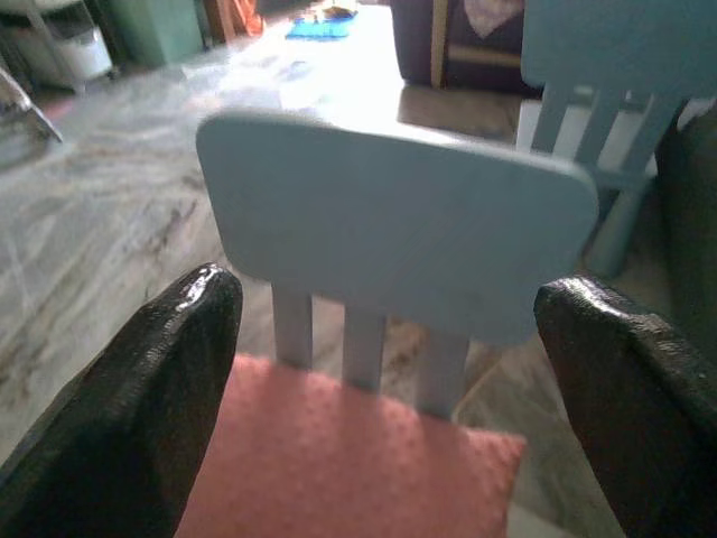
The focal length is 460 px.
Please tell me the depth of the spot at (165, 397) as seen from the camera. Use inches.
2.6

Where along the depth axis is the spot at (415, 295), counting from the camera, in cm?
42.9

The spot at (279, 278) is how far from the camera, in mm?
481

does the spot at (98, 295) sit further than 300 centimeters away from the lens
no

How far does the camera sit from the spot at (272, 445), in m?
0.443

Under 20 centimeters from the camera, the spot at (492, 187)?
no

